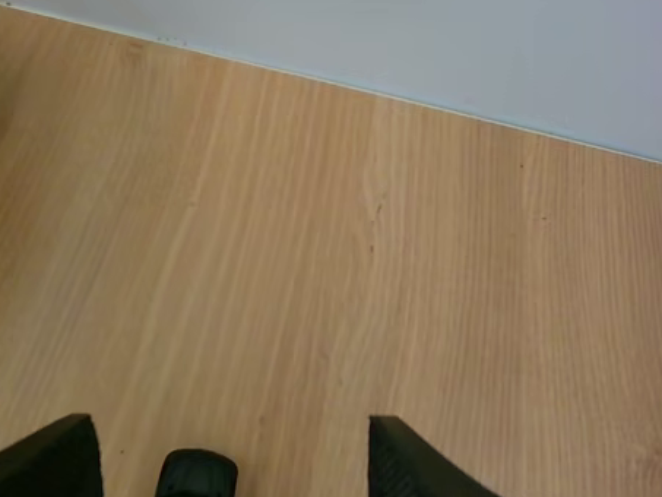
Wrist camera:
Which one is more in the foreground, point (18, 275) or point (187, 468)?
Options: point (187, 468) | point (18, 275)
point (187, 468)
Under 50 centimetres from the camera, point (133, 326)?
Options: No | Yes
Yes
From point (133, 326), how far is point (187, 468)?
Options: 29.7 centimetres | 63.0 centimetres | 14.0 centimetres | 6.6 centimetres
6.6 centimetres
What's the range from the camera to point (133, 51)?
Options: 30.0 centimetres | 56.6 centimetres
30.0 centimetres
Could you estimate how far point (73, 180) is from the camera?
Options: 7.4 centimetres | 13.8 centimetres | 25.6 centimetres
25.6 centimetres
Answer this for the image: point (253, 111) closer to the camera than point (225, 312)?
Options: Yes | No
No
